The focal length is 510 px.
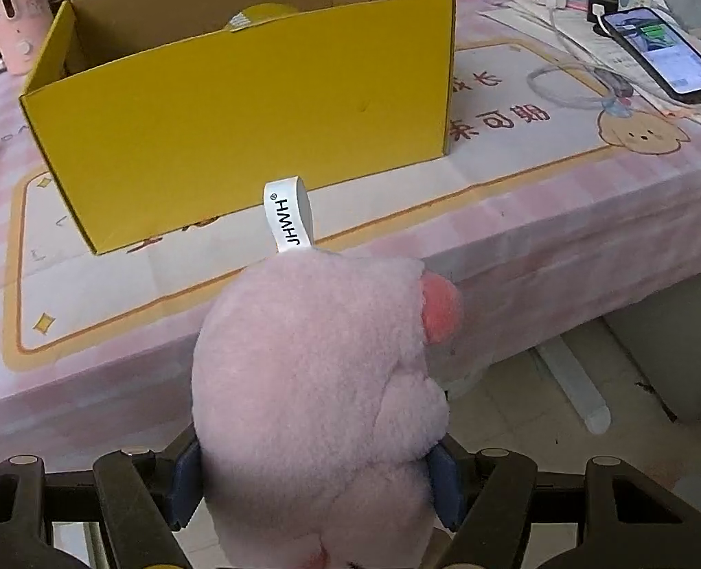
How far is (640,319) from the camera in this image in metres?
1.004

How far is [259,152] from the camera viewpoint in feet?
0.962

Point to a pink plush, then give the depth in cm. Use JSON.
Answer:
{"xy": [318, 373], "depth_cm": 10.7}

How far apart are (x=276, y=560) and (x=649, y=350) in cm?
113.6

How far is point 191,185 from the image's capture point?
0.292m

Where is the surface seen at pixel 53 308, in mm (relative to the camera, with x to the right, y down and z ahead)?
(-180, 13, 275)

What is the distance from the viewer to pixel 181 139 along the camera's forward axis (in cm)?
26.6

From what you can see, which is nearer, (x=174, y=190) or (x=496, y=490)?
(x=496, y=490)

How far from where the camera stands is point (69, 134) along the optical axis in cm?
23.6

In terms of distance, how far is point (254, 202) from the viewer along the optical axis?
1.046 ft

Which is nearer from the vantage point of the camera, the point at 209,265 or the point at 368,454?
the point at 368,454

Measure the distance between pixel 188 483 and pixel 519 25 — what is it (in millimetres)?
608

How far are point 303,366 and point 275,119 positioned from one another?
209 mm

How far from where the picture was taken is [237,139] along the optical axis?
28.0cm

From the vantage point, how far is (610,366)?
108.9cm

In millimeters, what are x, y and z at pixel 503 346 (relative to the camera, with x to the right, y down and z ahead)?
(127, 50, 409)

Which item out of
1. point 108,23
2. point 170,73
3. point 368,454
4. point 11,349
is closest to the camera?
point 368,454

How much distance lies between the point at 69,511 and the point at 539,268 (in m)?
0.334
